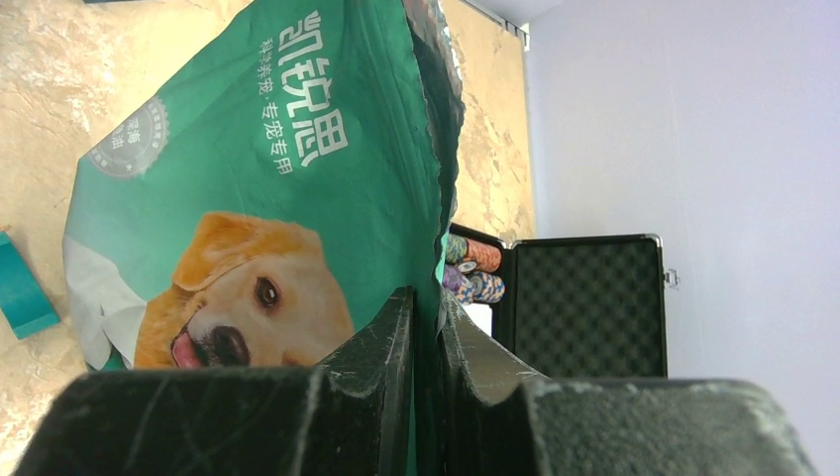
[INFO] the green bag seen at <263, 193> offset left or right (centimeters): 6.5 to the left
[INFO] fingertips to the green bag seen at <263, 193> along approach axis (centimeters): 5.2
